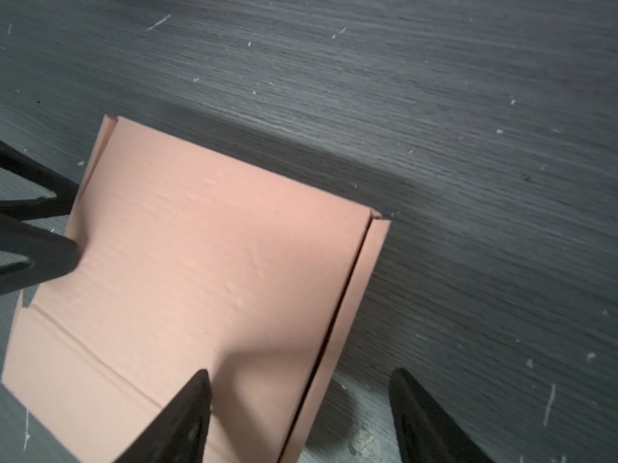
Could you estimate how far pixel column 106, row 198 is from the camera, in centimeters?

roughly 12.9 centimeters

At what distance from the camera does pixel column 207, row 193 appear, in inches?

roughly 4.5 inches

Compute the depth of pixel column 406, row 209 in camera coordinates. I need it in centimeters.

roughly 13.3 centimeters

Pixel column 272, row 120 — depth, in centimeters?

roughly 15.8 centimeters

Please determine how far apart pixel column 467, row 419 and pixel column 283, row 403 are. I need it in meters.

roughly 0.086 meters

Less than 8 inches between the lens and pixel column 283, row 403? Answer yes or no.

yes

